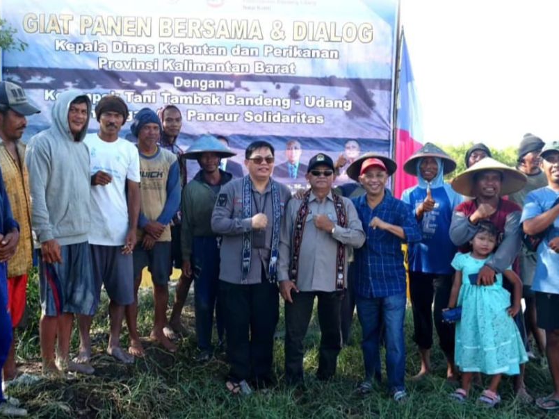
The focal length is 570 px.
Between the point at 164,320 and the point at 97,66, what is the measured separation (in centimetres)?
319

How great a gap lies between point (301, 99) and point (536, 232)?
11.1 ft

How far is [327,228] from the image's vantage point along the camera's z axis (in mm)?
4005

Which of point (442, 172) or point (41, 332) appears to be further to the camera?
point (442, 172)

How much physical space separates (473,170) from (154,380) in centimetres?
281

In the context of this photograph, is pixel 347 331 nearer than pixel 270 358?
No

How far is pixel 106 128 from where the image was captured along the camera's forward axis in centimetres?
415

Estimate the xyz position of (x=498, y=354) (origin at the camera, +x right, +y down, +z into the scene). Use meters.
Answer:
(1.58, 1.04, 4.13)

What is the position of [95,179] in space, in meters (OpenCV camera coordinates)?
(-1.31, -0.21, 4.01)

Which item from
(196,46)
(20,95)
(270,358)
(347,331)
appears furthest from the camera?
(196,46)

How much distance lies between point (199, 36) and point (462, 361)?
4.45 metres

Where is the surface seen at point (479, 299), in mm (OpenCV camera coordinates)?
(1465, 663, 4188)

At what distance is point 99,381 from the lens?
3.98 metres

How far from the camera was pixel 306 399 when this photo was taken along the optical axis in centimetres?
417

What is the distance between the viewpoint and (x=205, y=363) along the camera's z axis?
468 cm

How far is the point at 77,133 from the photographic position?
3.87m

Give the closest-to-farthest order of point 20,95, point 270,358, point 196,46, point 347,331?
point 20,95 < point 270,358 < point 347,331 < point 196,46

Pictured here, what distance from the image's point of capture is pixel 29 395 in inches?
145

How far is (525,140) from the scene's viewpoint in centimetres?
549

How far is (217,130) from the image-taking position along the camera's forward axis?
6.64 metres

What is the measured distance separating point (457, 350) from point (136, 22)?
15.9ft

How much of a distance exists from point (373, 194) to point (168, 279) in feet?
6.33

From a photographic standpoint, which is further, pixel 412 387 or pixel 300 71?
pixel 300 71
